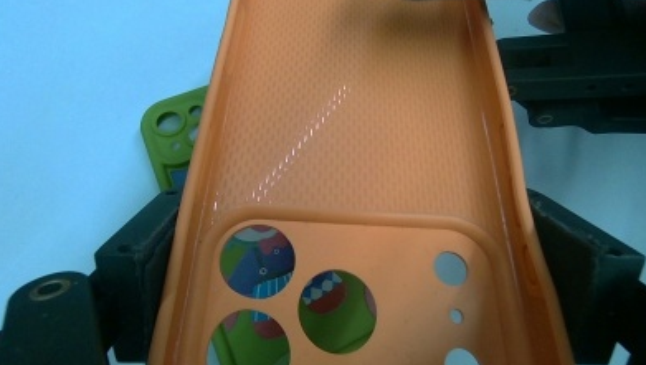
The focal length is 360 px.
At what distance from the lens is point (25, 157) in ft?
0.590

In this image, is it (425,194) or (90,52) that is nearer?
(425,194)

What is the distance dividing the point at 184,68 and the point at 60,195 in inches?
3.76

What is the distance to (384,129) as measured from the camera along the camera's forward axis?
0.090m

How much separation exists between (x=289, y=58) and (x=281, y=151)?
2.9 centimetres

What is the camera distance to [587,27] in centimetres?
11.7

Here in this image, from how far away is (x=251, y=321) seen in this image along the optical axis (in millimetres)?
148

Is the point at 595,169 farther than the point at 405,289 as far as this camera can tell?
Yes

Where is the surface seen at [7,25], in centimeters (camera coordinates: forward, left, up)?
(21.2, 19.3, 9.6)

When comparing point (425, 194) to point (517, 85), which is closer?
point (425, 194)

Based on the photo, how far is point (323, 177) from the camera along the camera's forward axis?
0.084 meters

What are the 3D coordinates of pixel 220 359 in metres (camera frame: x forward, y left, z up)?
(0.140, 0.040, -0.069)

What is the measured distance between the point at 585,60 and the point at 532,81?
0.052ft

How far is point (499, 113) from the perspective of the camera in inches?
3.47

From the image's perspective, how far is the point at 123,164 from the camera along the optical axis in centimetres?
18.3

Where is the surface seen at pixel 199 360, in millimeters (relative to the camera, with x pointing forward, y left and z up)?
(69, 24, -35)

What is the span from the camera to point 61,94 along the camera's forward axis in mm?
196

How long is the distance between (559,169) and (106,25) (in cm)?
28.2

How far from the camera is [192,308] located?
0.072 metres

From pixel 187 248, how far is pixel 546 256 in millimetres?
72

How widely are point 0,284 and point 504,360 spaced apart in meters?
0.199

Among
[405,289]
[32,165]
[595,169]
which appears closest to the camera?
[405,289]

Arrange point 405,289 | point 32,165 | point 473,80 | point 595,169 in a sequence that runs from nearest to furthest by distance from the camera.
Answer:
1. point 405,289
2. point 473,80
3. point 32,165
4. point 595,169
